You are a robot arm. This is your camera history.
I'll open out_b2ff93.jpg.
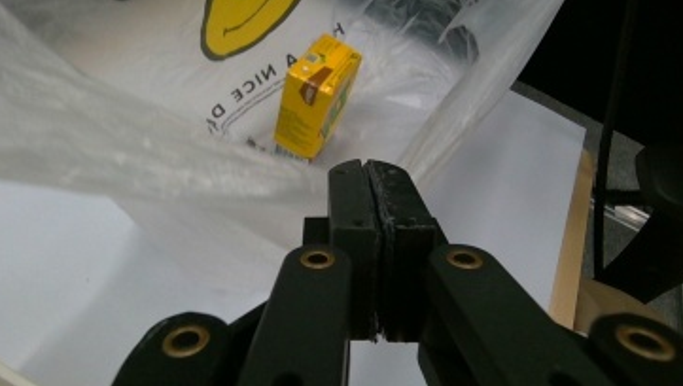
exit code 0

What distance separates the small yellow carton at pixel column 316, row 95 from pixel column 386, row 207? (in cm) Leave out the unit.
24.2

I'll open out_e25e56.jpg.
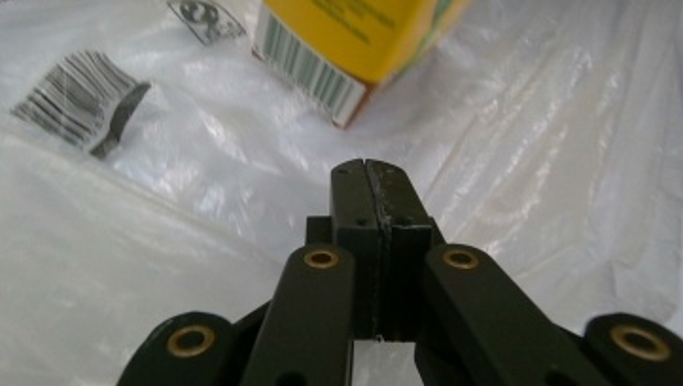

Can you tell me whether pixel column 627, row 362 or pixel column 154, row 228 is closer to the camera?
pixel column 627, row 362

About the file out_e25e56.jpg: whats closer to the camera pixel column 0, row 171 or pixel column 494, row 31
pixel column 0, row 171

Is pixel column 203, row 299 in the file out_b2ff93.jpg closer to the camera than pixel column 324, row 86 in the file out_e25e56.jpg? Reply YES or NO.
NO

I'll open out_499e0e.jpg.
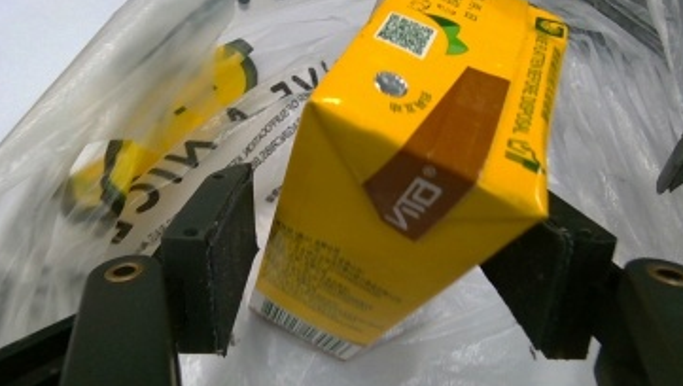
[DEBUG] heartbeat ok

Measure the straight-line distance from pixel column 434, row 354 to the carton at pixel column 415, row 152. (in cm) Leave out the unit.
11.7

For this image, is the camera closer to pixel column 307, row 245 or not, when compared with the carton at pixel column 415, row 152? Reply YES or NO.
NO

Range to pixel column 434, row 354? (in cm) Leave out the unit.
15.5

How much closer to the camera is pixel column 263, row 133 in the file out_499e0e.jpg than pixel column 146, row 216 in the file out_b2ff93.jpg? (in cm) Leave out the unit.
17.0

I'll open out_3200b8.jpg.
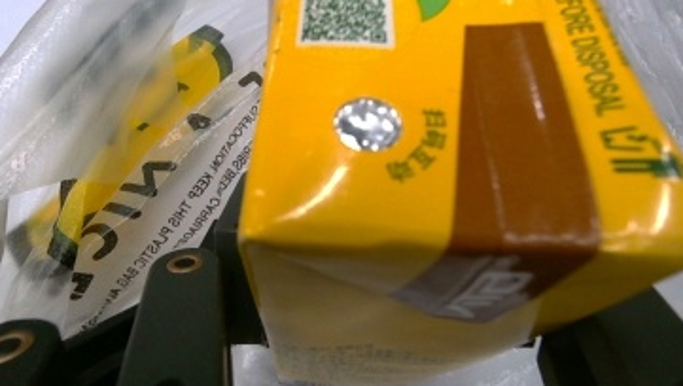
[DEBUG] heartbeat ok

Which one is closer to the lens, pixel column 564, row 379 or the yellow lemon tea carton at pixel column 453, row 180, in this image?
yellow lemon tea carton at pixel column 453, row 180

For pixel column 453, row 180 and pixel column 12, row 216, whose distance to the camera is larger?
pixel column 12, row 216

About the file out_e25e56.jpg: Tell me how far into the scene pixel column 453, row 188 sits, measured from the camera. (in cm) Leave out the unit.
13.4

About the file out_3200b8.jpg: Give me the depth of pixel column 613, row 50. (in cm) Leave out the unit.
5.4

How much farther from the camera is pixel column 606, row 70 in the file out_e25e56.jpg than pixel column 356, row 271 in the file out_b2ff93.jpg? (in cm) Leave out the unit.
9.8

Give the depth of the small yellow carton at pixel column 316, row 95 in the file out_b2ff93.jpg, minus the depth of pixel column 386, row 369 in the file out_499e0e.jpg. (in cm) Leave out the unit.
17.0

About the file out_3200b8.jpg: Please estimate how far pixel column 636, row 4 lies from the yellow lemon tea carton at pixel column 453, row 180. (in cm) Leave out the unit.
23.2

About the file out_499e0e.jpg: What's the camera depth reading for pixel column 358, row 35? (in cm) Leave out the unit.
7.5

